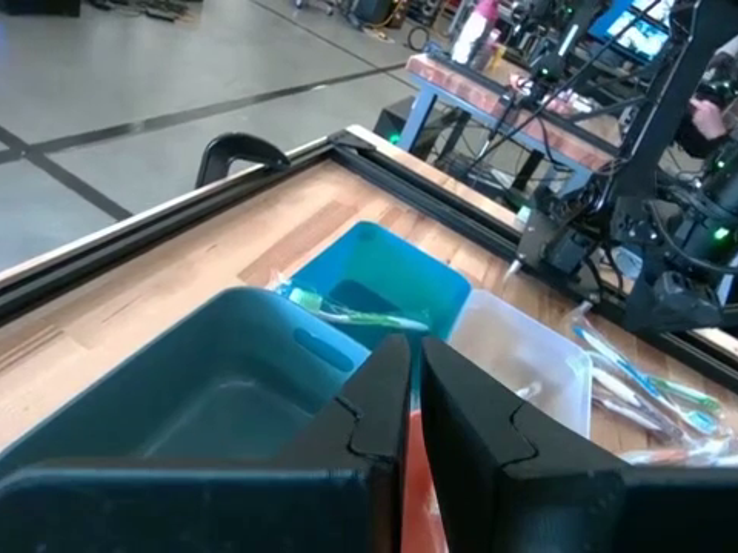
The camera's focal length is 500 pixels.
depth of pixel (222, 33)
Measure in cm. 403.1 cm
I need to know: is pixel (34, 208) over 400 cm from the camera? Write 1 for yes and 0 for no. 0
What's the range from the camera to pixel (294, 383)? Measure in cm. 36.0 cm
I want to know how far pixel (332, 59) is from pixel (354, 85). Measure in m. 0.586 m
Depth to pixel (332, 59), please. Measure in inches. 182.6 in
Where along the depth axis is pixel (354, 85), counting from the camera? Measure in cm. 425.6 cm
